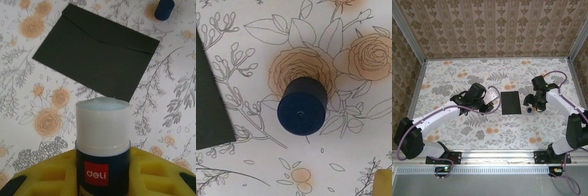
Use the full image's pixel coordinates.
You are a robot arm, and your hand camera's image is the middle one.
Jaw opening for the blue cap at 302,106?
0.023m
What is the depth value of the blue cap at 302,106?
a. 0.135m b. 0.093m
a
